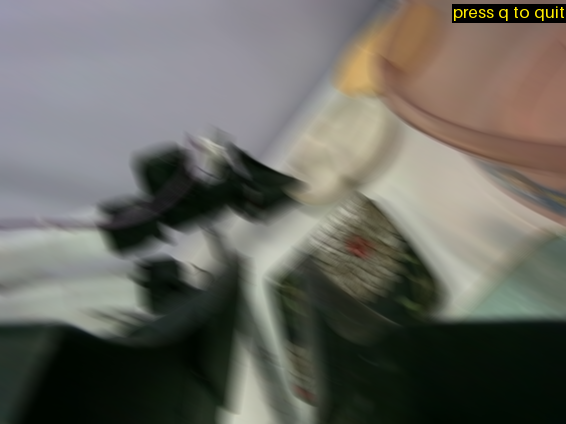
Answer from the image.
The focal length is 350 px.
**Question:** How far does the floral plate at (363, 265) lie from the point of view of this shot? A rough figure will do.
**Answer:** approximately 42 cm

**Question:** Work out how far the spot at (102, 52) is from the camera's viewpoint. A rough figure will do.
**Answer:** approximately 65 cm

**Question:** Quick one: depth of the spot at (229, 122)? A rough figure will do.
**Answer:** approximately 78 cm

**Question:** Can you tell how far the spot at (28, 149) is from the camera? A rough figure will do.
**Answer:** approximately 66 cm

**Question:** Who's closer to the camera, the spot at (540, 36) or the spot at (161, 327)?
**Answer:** the spot at (161, 327)

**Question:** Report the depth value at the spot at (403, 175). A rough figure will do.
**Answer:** approximately 46 cm

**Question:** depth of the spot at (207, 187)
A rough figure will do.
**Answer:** approximately 50 cm

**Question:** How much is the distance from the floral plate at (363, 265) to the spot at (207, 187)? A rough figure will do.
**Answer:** approximately 24 cm

